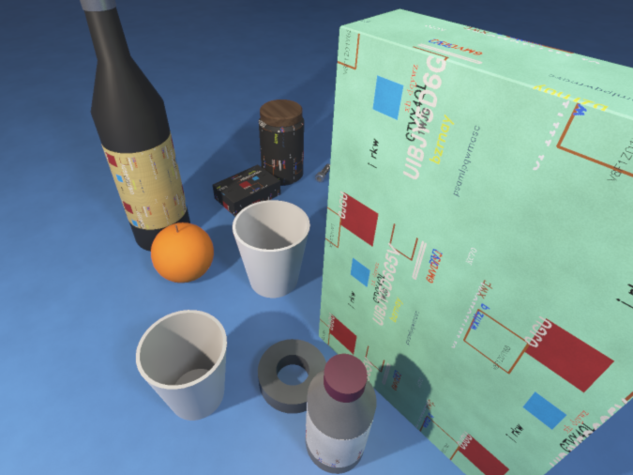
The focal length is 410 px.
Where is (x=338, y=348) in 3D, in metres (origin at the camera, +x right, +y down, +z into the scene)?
(0.022, 0.114, 0.429)

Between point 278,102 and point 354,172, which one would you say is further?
point 278,102

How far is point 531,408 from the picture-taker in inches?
10.53

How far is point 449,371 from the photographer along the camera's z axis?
0.310 m

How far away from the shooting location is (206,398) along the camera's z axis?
352 mm

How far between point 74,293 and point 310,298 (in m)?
0.281

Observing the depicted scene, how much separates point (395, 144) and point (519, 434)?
20.9 cm

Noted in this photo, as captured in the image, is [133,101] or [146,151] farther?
[146,151]

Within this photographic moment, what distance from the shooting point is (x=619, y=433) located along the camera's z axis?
39.3 cm

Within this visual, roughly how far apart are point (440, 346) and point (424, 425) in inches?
4.31

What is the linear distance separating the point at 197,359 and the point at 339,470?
0.163 metres

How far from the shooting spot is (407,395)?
37.0 centimetres

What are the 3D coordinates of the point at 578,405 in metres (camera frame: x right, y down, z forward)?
(0.144, 0.092, 0.240)

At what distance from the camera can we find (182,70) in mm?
975

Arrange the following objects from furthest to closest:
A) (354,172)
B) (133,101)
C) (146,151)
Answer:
1. (146,151)
2. (133,101)
3. (354,172)

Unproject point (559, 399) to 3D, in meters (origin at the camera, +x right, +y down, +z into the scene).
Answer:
(0.138, 0.092, 0.248)

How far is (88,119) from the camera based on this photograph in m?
0.786

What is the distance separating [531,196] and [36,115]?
91.7cm

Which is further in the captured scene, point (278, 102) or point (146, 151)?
point (278, 102)

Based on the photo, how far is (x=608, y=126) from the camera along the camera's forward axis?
6.50 inches

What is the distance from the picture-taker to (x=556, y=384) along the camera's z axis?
244 mm

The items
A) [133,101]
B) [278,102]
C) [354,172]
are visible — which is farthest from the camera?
[278,102]

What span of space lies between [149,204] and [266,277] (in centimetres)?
16.8
